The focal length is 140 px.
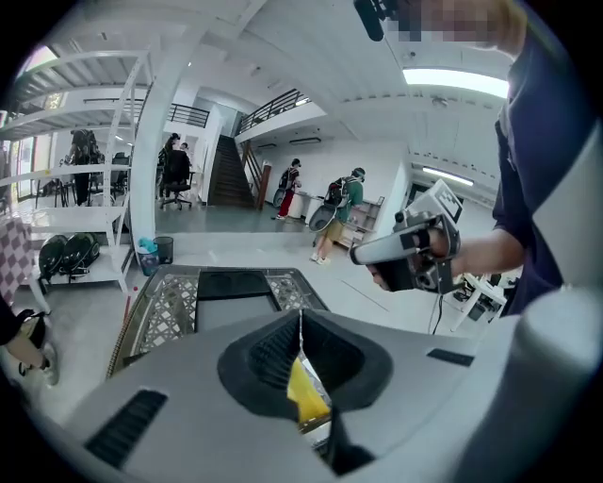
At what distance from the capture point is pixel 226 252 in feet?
6.16

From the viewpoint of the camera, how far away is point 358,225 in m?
2.93

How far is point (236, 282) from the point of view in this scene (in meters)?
0.39

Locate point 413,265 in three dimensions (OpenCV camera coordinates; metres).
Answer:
(0.160, 0.036, 0.173)

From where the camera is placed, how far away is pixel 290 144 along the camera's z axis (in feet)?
14.46

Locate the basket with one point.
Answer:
(166, 303)

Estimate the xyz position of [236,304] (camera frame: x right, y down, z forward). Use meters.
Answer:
(-0.169, 0.163, 0.328)

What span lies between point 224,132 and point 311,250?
7.90m

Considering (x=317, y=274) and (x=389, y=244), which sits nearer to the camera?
(x=389, y=244)

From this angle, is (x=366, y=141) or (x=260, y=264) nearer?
(x=260, y=264)

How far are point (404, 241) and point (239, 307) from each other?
1.215 feet

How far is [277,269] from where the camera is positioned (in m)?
0.66

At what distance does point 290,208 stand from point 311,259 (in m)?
2.15

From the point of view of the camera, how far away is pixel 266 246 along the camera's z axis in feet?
7.69

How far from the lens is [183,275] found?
1.398ft

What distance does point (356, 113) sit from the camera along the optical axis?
2045 mm

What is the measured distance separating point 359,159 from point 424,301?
10.644 feet

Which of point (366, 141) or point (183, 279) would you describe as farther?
point (366, 141)
